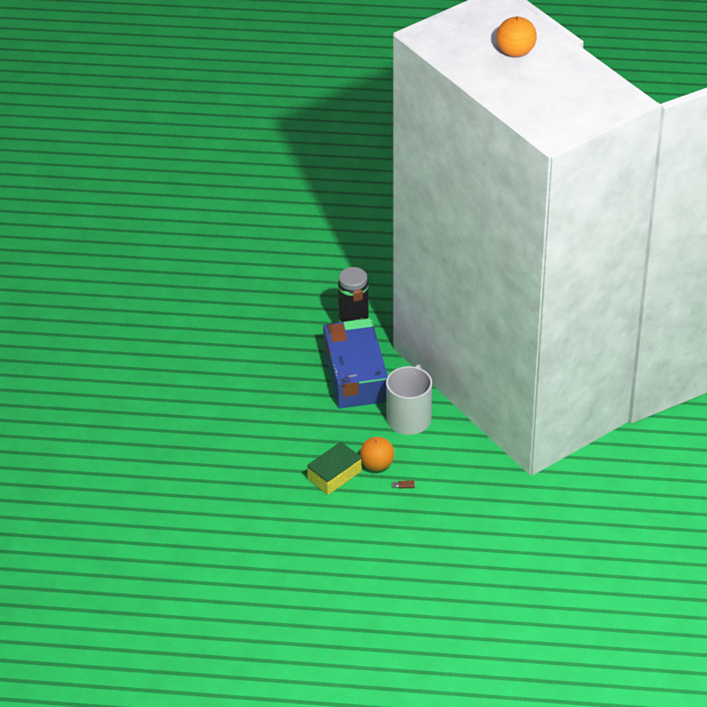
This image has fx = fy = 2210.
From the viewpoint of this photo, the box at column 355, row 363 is 14.1 ft away.
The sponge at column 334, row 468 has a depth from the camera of 13.5 ft.
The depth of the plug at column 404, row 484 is 13.6 ft.
